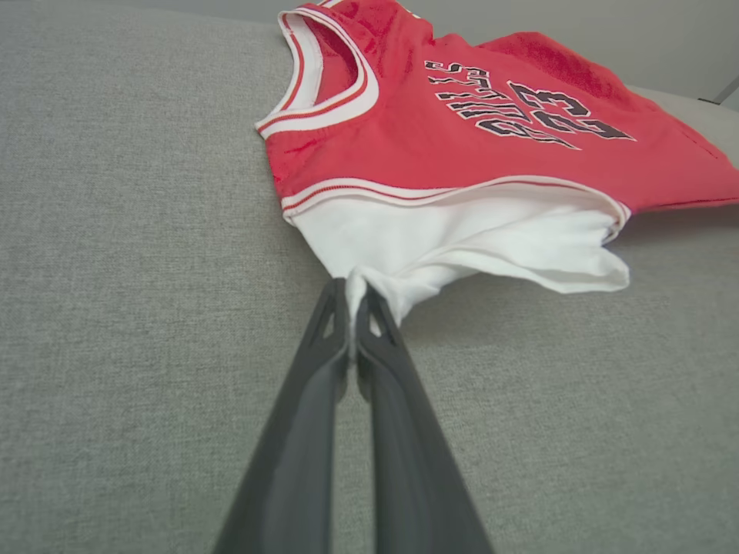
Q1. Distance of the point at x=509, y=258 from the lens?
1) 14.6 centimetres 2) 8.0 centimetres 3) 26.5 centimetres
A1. 1) 14.6 centimetres

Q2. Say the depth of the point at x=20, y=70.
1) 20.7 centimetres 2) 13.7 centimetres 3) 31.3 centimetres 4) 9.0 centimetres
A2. 1) 20.7 centimetres

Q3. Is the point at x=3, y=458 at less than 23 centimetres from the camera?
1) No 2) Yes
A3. 2) Yes

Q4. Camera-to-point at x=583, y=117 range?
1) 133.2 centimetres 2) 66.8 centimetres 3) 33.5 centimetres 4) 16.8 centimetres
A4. 3) 33.5 centimetres

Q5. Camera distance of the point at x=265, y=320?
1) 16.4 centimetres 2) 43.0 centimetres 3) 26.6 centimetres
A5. 1) 16.4 centimetres

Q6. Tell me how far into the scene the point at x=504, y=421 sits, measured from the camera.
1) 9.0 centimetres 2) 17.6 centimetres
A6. 2) 17.6 centimetres

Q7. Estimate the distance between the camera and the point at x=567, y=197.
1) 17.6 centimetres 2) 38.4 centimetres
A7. 1) 17.6 centimetres

